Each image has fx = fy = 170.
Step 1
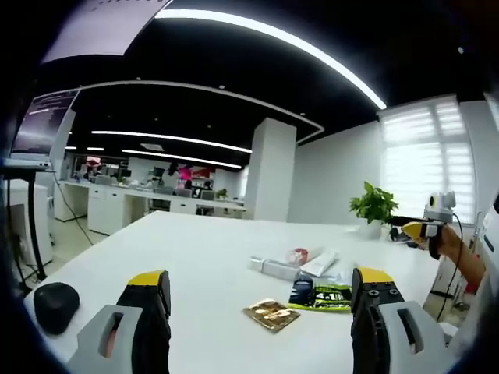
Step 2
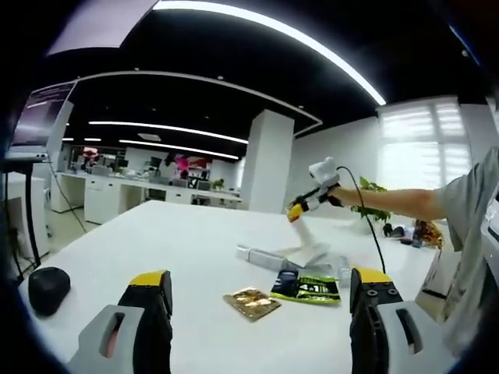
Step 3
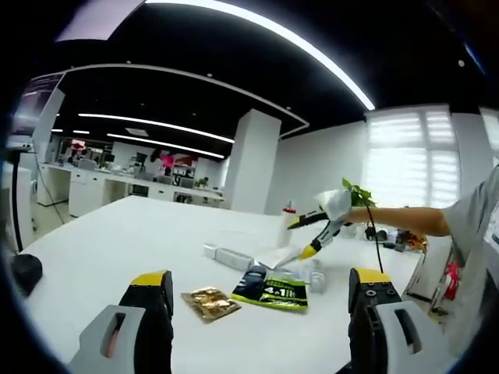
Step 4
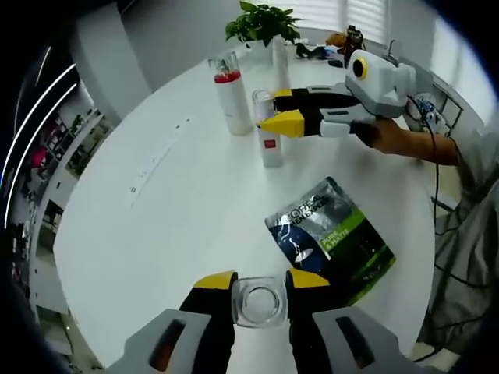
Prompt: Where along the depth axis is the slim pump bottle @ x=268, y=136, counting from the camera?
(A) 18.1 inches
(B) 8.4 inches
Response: B

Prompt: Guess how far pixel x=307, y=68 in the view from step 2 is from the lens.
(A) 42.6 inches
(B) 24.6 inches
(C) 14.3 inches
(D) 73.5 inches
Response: D

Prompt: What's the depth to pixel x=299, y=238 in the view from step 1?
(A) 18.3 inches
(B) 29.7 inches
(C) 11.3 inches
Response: B

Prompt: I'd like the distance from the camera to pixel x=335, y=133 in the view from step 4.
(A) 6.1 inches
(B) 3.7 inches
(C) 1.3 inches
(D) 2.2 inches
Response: A

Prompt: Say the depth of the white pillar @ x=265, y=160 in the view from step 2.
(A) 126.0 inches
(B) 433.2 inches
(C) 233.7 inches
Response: A

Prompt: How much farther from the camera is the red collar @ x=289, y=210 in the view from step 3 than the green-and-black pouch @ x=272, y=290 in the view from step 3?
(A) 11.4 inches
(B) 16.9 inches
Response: A

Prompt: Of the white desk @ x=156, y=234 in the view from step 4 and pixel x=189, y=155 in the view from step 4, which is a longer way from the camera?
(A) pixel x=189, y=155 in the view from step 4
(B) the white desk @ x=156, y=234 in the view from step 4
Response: A

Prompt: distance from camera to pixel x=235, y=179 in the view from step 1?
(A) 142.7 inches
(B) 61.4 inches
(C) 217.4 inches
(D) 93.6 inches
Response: C

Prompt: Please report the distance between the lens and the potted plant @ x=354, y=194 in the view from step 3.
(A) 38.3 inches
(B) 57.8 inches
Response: A

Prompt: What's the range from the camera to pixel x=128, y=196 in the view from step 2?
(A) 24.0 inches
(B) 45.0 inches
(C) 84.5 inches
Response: C

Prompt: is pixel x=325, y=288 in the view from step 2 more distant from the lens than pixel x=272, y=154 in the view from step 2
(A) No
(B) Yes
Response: A

